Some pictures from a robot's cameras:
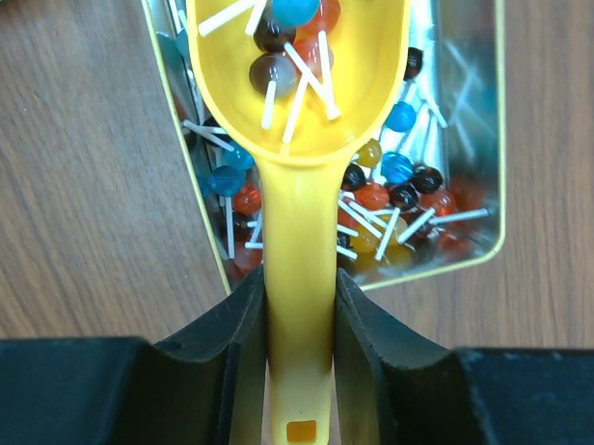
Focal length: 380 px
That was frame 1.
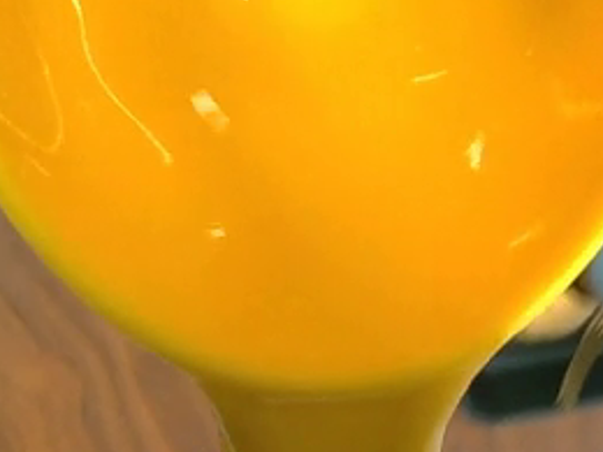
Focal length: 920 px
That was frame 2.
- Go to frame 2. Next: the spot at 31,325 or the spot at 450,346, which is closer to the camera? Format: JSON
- {"result": "spot at 450,346"}
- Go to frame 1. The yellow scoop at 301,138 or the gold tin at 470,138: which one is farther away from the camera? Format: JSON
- {"result": "gold tin"}
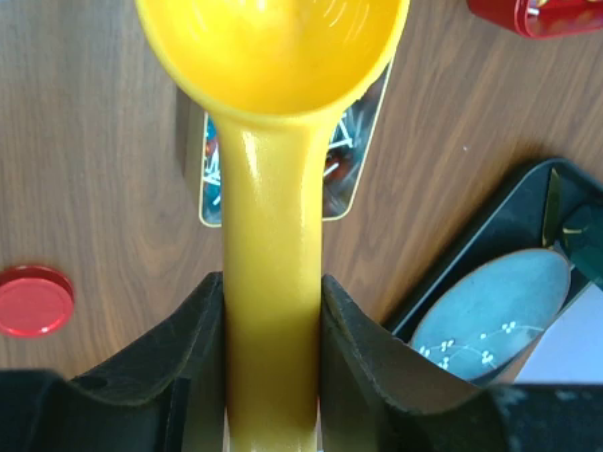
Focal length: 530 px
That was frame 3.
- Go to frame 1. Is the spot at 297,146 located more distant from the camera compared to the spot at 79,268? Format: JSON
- {"result": false}
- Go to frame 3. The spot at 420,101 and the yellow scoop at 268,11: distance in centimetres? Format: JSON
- {"result_cm": 32.4}
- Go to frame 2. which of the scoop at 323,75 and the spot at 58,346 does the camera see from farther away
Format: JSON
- {"result": "spot at 58,346"}
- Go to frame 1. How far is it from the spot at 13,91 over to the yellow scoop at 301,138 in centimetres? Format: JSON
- {"result_cm": 13.7}
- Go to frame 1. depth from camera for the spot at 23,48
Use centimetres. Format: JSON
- {"result_cm": 16.1}
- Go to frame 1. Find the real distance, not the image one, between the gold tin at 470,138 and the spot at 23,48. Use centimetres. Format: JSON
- {"result_cm": 19.7}
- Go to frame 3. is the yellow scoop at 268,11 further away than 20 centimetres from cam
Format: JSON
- {"result": false}
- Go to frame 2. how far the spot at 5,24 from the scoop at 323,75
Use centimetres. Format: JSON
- {"result_cm": 2.5}
